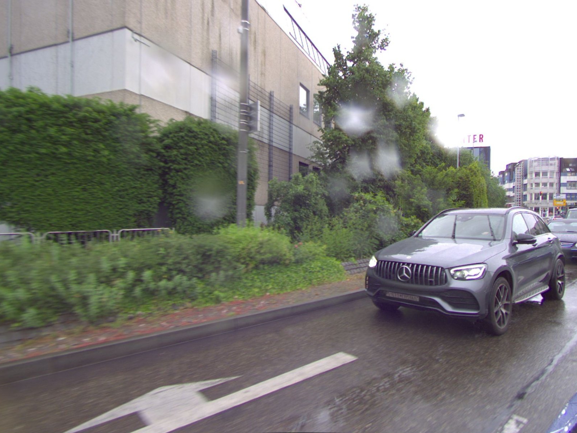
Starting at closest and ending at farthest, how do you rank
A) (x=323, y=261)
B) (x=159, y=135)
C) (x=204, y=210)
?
(x=323, y=261)
(x=159, y=135)
(x=204, y=210)

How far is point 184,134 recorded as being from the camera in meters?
9.74

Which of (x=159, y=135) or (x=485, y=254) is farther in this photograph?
(x=159, y=135)

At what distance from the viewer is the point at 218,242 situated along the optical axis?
5.90 meters

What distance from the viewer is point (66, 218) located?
821 cm

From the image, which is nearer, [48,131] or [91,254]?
[91,254]

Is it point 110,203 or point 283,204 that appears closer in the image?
point 110,203

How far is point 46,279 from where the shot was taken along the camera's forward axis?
14.5ft

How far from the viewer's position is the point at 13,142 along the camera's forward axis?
752 centimetres

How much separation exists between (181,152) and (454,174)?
386 inches

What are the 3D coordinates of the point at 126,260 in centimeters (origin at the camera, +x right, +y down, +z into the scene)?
(-220, 57, 496)

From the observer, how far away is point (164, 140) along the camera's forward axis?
9514 mm

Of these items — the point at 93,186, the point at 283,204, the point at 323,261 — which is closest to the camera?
the point at 323,261

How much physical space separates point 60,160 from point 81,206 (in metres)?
1.06

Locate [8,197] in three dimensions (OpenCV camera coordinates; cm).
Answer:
(-571, -37, 755)

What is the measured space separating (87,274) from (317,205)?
10.9m

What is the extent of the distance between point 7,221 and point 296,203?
10259mm

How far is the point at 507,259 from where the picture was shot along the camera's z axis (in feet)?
15.1

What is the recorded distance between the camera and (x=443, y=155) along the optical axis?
42.1 m

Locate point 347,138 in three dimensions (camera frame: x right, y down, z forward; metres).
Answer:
(2.86, -3.63, 17.20)

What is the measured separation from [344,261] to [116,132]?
6242 millimetres

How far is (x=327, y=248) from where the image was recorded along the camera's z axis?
8682 mm

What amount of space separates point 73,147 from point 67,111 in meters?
0.78
